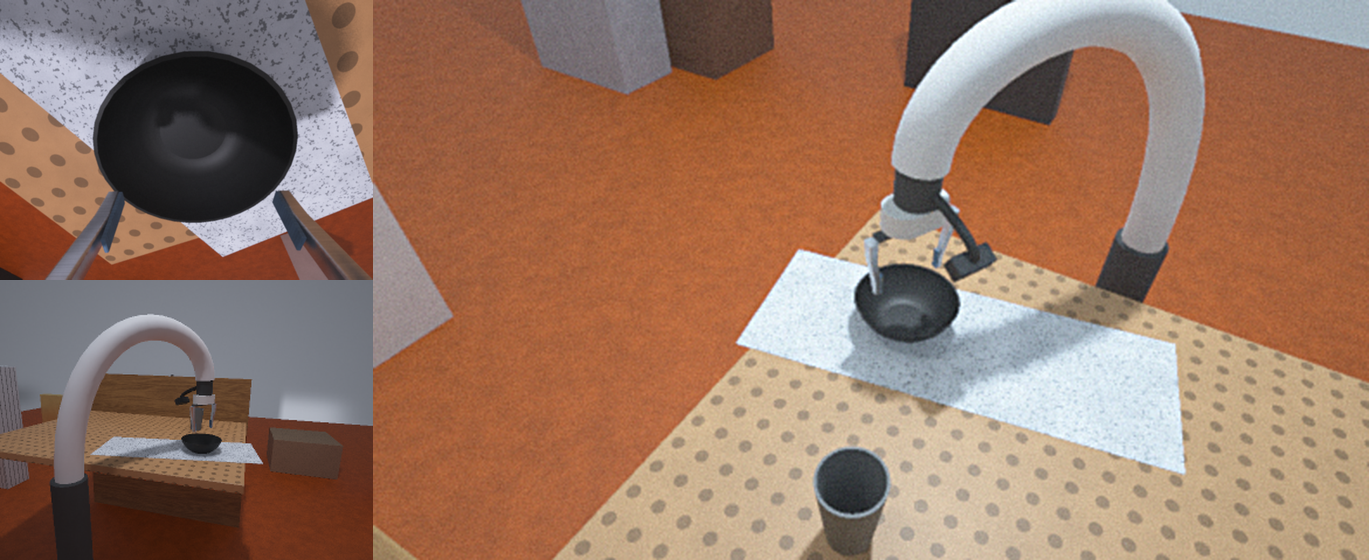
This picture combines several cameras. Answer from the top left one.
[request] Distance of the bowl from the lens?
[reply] Depth: 0.192 metres.
